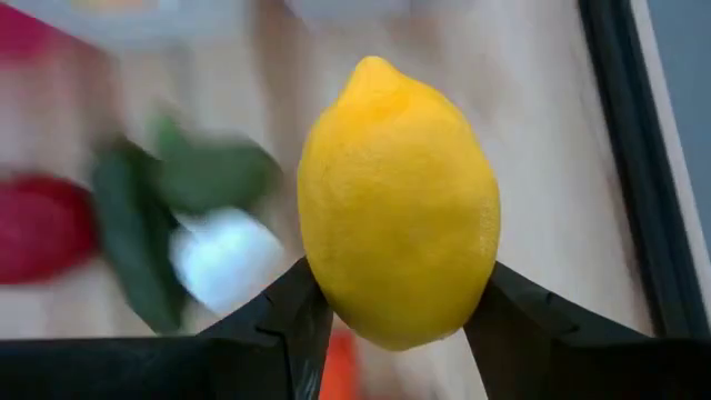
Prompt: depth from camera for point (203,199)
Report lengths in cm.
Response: 20.9 cm

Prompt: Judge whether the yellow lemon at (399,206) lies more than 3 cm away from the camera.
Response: yes

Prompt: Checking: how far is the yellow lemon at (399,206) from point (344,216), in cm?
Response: 1.1 cm

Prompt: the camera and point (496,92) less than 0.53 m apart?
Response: yes

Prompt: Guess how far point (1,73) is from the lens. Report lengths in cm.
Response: 26.5 cm

